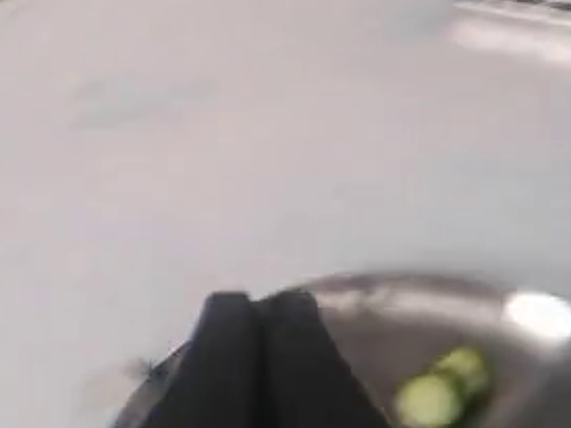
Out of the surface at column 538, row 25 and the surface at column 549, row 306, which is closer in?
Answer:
The surface at column 549, row 306, by the look of it.
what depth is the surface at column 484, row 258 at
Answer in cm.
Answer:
Depth: 49.3 cm.
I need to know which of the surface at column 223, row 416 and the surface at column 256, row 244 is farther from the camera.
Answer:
I'd go with the surface at column 256, row 244.
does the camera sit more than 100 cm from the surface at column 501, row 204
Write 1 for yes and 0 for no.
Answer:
0
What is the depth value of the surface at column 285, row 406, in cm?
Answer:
I'd estimate 9.2 cm.
